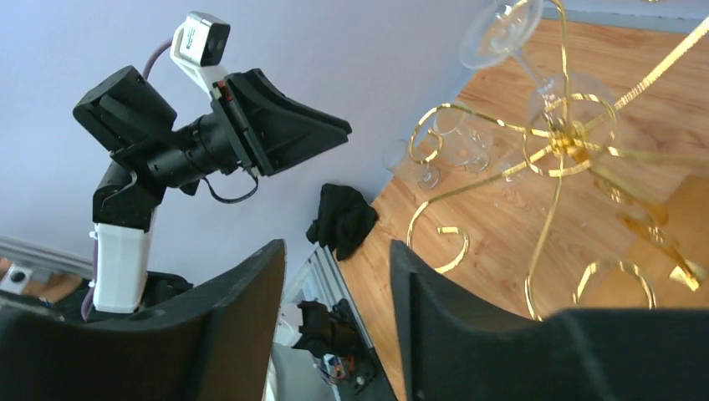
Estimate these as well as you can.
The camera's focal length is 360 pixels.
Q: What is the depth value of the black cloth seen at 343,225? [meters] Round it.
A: Close to 0.86 meters.
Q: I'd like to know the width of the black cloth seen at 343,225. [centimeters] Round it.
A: I'd estimate 13 centimeters.
